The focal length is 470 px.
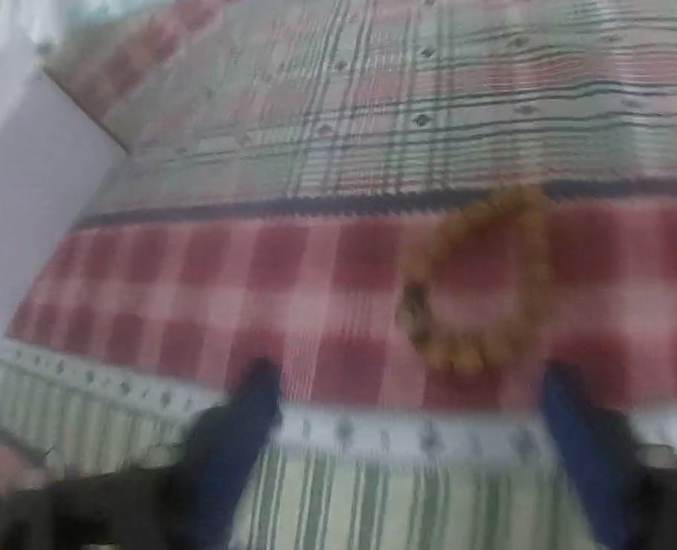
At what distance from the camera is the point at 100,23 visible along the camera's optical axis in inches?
18.85

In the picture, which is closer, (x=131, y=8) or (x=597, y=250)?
(x=597, y=250)

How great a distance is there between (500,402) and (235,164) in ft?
0.616

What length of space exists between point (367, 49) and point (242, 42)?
114 millimetres

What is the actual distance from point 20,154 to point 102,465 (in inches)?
7.92

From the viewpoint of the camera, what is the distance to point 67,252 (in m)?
0.292

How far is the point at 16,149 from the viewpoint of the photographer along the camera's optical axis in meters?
0.245

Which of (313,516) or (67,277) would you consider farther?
(67,277)

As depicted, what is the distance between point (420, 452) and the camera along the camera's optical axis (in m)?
0.156

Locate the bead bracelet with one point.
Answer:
(477, 277)

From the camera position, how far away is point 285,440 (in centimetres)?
18.0

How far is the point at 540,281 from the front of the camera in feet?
0.521

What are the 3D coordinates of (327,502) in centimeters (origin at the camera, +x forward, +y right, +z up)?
(16.2, -0.7, -8.7)

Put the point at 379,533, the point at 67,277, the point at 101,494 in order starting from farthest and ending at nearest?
1. the point at 67,277
2. the point at 379,533
3. the point at 101,494

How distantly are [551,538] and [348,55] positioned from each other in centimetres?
26.7

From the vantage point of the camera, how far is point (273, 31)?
0.986ft

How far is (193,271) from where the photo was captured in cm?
23.5

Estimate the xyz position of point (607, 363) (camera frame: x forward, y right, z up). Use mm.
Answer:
(141, 93, -33)
